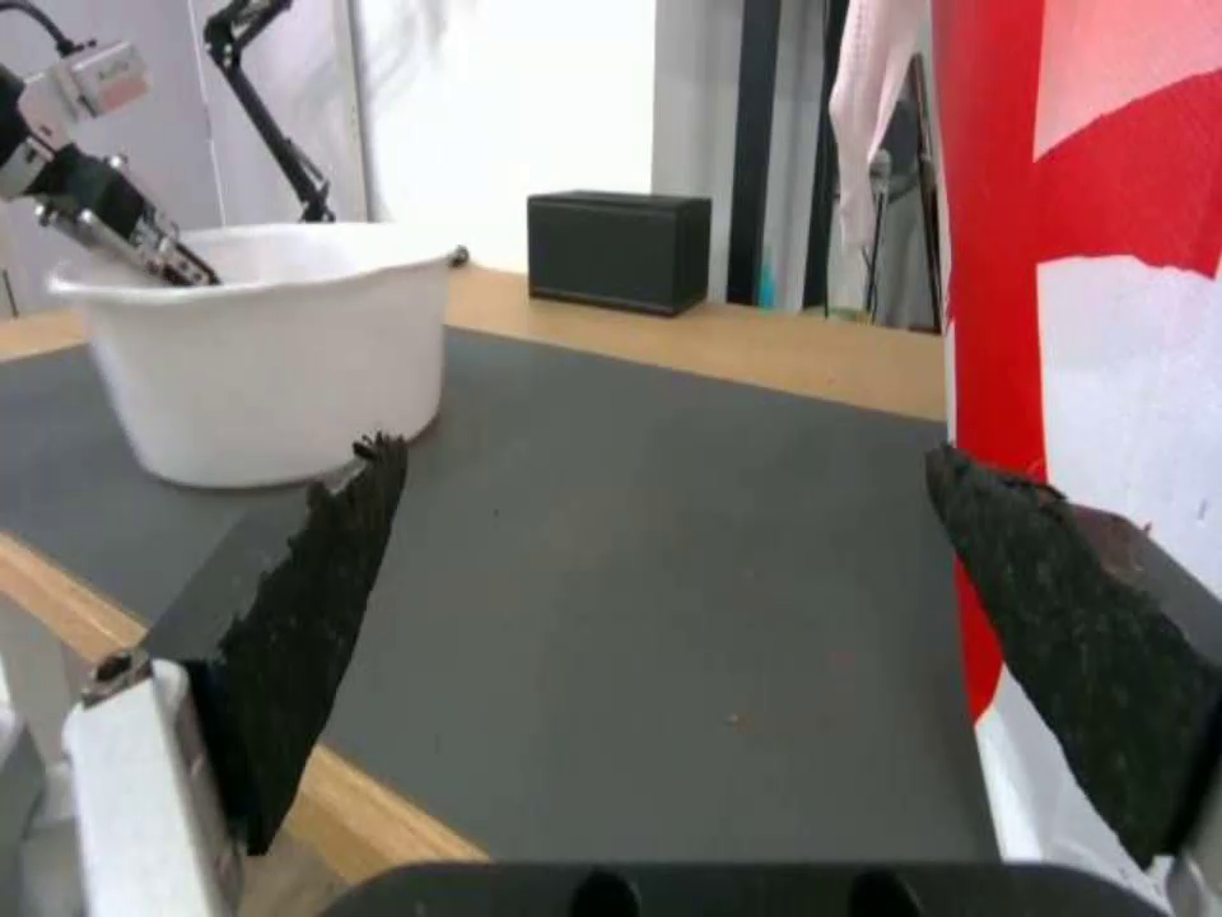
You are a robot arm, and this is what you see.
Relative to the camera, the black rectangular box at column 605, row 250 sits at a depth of 74.4 centimeters.
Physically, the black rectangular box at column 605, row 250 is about 22.6 centimeters in length.
